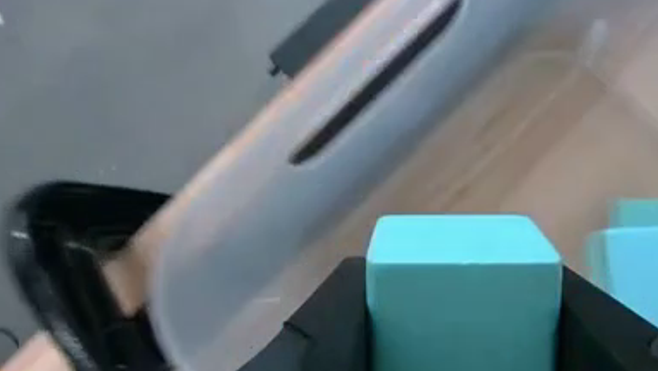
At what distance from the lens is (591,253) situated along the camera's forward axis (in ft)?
0.437

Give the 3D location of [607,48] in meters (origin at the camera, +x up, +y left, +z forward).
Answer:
(0.045, -0.092, 0.172)

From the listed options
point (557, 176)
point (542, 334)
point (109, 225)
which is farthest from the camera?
point (109, 225)

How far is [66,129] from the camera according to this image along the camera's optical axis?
1.245 meters

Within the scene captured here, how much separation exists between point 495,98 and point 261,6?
1.052 meters

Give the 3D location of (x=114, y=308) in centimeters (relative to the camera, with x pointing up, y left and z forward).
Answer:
(-3.9, 6.7, 18.8)

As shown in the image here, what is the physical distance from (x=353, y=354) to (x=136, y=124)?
3.954ft

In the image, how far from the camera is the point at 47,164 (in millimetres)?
1247

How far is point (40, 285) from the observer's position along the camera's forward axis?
17.7 cm

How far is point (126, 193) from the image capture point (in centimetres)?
22.8

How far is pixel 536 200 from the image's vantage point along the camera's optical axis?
0.173 meters

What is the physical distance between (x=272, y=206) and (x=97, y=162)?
1.153 m

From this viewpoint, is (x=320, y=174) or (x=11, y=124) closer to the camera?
(x=320, y=174)

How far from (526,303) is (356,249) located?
10.8 centimetres

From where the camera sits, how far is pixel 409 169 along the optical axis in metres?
0.186

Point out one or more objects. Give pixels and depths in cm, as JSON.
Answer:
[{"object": "light blue cube", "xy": [464, 327], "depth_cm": 8.3}]

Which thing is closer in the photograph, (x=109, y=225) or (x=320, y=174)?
(x=320, y=174)

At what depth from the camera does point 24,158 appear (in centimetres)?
126.3
